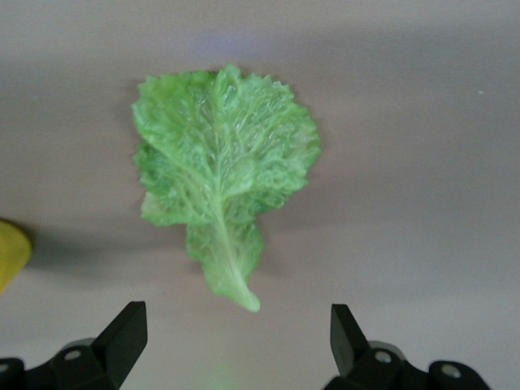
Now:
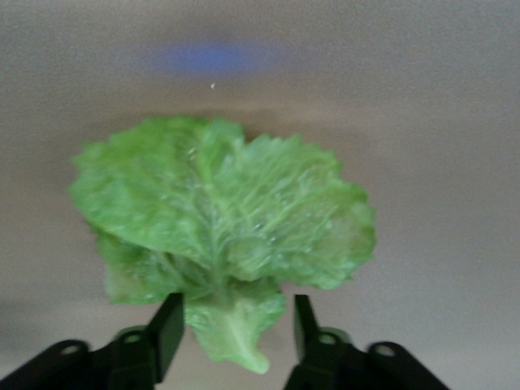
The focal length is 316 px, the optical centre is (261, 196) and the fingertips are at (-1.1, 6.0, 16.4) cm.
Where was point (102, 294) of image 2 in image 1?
[139, 215]
